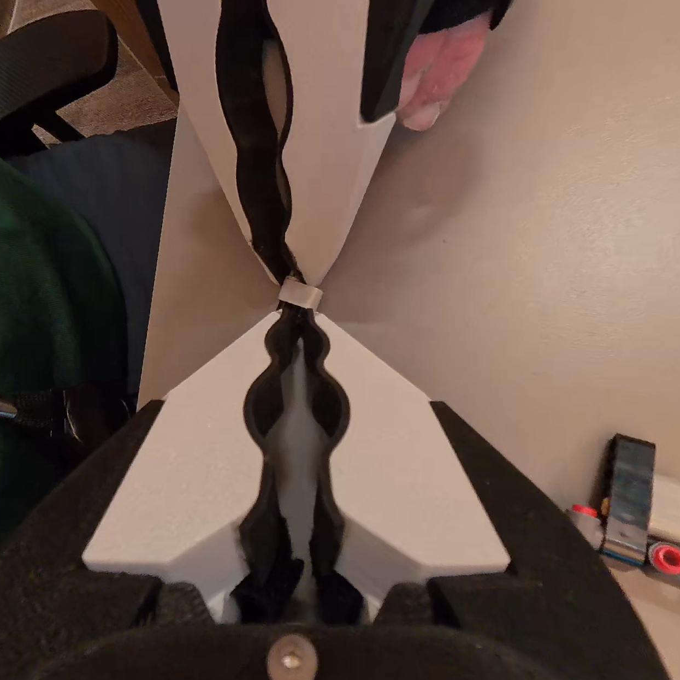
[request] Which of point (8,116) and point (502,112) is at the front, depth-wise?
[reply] point (502,112)
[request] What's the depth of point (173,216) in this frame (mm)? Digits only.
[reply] 186
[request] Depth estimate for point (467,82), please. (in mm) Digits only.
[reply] 164
